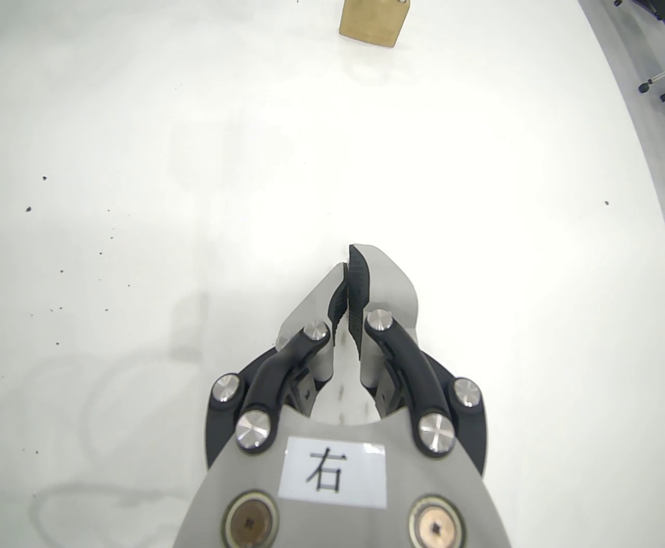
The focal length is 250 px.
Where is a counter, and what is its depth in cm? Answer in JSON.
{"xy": [156, 156], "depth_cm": 14.3}
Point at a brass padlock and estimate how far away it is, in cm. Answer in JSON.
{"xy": [374, 22], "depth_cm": 17.0}
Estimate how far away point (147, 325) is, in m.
0.127
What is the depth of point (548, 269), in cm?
16.9
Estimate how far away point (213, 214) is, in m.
0.142
